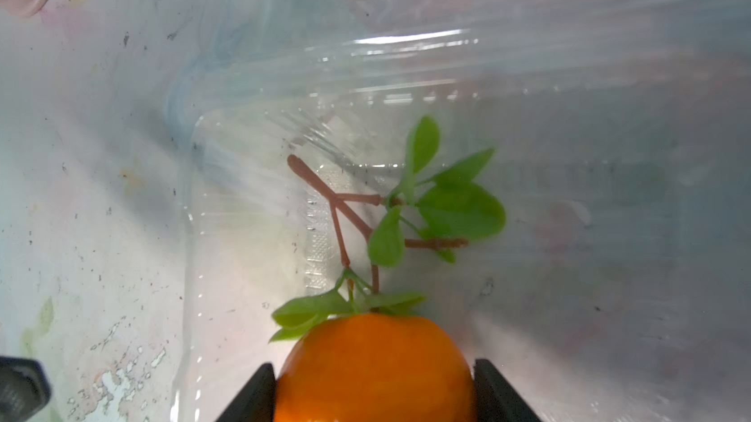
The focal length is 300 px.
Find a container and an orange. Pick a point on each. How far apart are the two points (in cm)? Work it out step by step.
Container: at (625, 299), depth ≈ 10.5 cm
Orange: at (373, 385), depth ≈ 7.4 cm
Gap in the image plane ≈ 8.9 cm
Depth gap = 10.5 − 7.4 = 3.1 cm
Distance = √(gap in the image plane² + depth gap²) = √(8.9² + 3.1²) = 9.4 cm
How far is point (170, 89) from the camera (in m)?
0.184
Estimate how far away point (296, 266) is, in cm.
15.2
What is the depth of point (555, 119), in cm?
11.4
